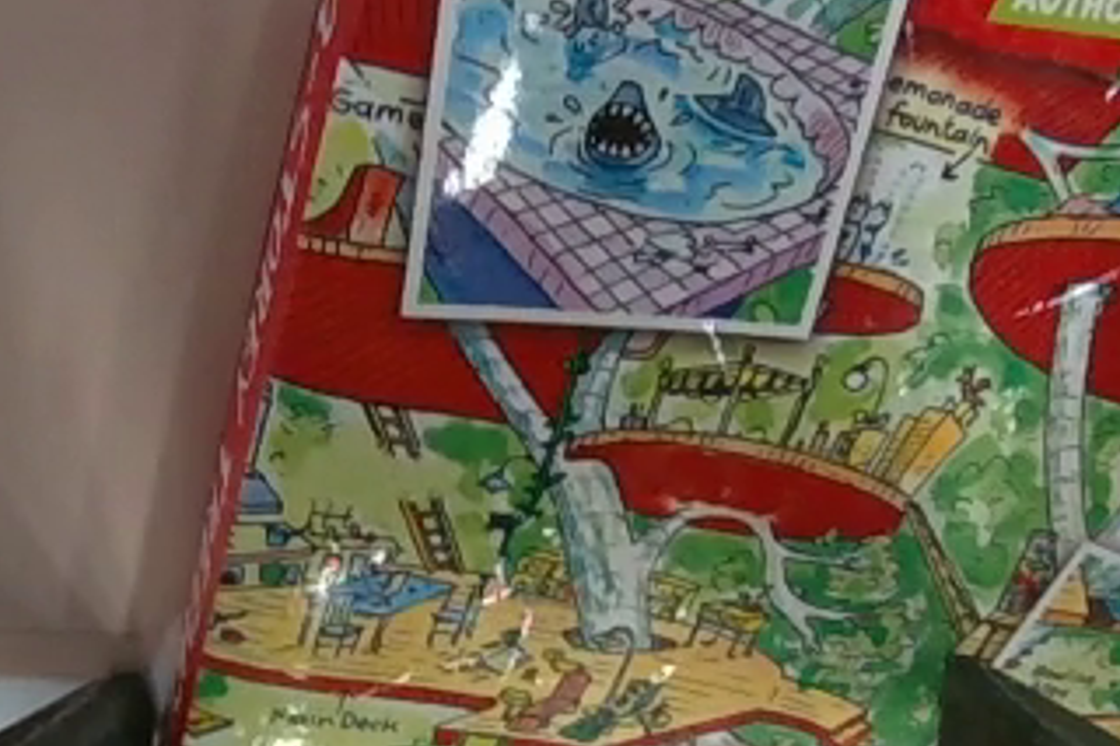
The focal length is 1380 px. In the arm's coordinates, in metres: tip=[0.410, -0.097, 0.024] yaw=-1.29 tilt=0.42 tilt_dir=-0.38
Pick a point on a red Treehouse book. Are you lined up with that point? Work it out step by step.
Red Treehouse book: pixel (1006, 176)
Spot straight below the gripper: (540, 705)
Gap right in the picture ≈ 0.040 m
Gap up in the picture ≈ 0.057 m
Picture right, in the arm's axes = (cos(yaw), sin(yaw)) = (cos(-1.29), sin(-1.29)) = (0.277, -0.961)
Picture up, in the arm's axes = (-sin(yaw), cos(yaw)) = (0.961, 0.277)
Move = gap right · picture right + gap up · picture up = 0.040 · (0.277, -0.961) + 0.057 · (0.961, 0.277) = (0.066, -0.023) m
Goal = tip + move = (0.410, -0.097) + (0.066, -0.023) = (0.476, -0.120) m
Length of the move = √(0.066² + (-0.023)²) = 0.070 m
Lined up (within 0.02 m)? 0.070 ≥ 0.02, so no
